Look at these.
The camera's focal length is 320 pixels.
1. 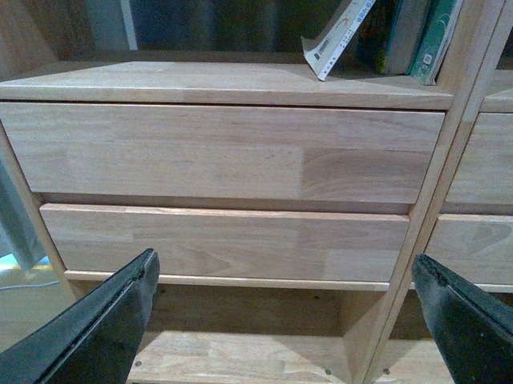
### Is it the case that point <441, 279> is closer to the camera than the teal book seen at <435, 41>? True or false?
true

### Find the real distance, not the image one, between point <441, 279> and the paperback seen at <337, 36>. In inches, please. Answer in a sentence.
A straight line from point <441, 279> to the paperback seen at <337, 36> would be 15.9 in long.

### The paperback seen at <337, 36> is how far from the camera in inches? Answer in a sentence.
In camera coordinates, the paperback seen at <337, 36> has a depth of 16.3 in.

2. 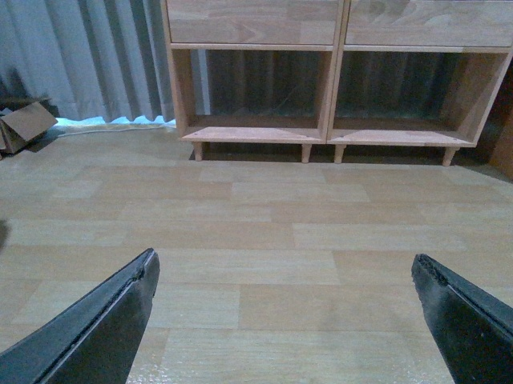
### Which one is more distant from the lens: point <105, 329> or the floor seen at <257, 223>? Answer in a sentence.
Given point <105, 329> and the floor seen at <257, 223>, the farther one from the lens is the floor seen at <257, 223>.

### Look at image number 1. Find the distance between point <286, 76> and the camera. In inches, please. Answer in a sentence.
The distance between the lens and point <286, 76> is 17.3 in.

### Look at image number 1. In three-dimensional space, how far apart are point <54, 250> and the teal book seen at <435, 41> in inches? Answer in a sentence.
Measured in 3D, the distance from point <54, 250> to the teal book seen at <435, 41> is 25.0 in.

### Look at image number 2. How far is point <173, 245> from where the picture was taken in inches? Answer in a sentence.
The range from the camera to point <173, 245> is 34.6 in.

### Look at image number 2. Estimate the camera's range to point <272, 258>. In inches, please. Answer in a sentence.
The camera depth at point <272, 258> is 33.2 in.

